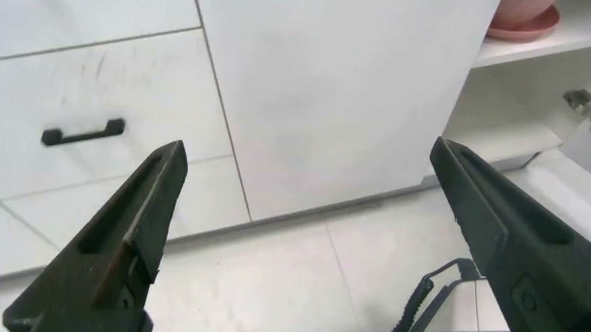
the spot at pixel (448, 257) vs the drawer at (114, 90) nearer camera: drawer at (114, 90)
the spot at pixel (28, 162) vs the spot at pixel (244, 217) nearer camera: spot at pixel (28, 162)
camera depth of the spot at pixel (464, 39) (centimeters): 48
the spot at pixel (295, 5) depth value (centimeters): 38
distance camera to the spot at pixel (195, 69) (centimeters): 42
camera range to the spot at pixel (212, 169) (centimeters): 56
